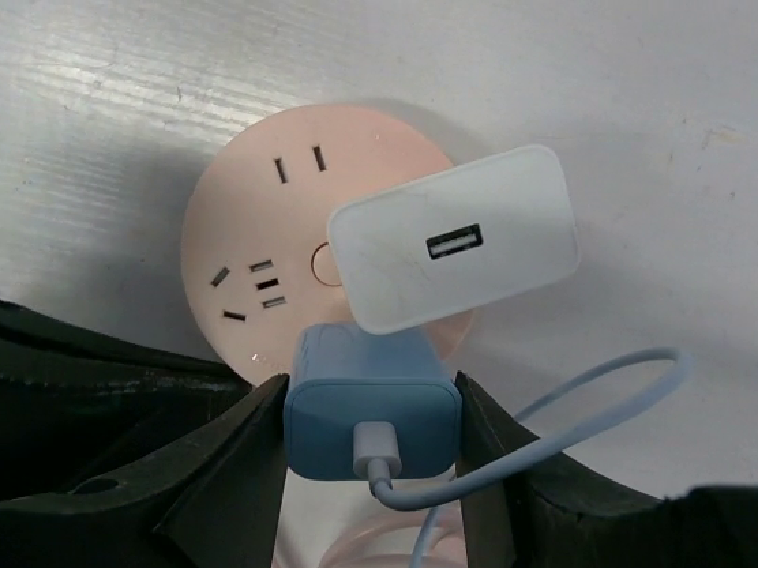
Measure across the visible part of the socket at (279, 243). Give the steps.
Physical size ≈ 9.4 cm
Opposite edges: (213, 347), (367, 107)
Size in the image = √((367 − 213)² + (347 − 107)²) = 285 px
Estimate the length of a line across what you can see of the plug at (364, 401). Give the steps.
Physical size ≈ 4.0 cm
Opposite edges: (285, 401), (460, 401)
Size in the image = 460 − 285 = 175 px
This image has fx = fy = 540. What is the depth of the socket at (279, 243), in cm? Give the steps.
Distance = focal length × physical size ÷ size in the image = 540 × 9.4 ÷ 285 = 17.8 cm
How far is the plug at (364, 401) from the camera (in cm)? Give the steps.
Distance = focal length × physical size ÷ size in the image = 540 × 4.0 ÷ 175 = 12.3 cm
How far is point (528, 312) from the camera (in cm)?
20.9
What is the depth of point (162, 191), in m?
0.198
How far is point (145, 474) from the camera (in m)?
0.082
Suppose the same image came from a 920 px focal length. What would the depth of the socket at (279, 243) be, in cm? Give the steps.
Distance = focal length × physical size ÷ size in the image = 920 × 9.4 ÷ 285 = 30.3 cm
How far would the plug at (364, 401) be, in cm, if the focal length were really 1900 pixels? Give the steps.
Distance = focal length × physical size ÷ size in the image = 1900 × 4.0 ÷ 175 = 43.4 cm
